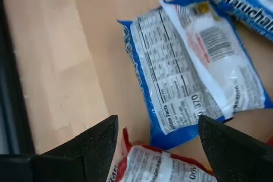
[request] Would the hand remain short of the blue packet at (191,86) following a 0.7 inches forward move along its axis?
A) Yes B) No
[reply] A
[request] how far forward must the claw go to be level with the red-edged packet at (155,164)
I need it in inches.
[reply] 0.5 inches
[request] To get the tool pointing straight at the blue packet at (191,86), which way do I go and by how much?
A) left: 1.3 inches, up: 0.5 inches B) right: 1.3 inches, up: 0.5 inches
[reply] B
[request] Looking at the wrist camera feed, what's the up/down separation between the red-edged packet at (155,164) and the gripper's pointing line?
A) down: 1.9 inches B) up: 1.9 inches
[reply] A
